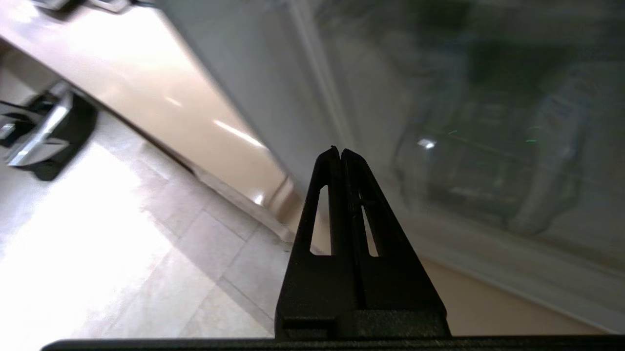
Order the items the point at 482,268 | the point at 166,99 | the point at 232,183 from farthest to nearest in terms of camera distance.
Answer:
the point at 166,99 > the point at 232,183 > the point at 482,268

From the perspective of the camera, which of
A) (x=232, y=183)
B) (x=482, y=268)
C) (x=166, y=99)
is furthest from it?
(x=166, y=99)

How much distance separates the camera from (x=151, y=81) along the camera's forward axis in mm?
714

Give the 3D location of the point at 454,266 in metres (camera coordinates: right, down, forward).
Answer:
(0.156, 0.102, 0.350)

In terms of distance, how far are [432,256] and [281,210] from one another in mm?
198

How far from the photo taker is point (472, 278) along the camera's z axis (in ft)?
1.125

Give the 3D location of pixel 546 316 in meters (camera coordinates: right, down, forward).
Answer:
(0.229, 0.139, 0.309)

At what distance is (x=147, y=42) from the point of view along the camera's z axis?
81.2 centimetres

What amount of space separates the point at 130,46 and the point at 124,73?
10.9 cm

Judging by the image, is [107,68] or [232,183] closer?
[232,183]

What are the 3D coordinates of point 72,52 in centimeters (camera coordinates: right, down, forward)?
(-70.2, -35.9, 91.5)

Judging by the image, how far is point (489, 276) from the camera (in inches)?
13.18

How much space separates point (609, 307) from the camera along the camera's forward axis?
29.3cm

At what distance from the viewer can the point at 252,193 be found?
1.566 feet

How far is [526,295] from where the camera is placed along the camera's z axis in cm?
31.8

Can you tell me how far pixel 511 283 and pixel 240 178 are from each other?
0.380 m

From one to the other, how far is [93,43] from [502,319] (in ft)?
3.742

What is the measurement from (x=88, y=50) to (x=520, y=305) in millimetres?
1134

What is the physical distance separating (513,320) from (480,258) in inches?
2.57

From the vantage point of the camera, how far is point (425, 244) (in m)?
0.366

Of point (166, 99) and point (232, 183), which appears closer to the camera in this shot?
point (232, 183)

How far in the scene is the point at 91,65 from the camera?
33.16 inches
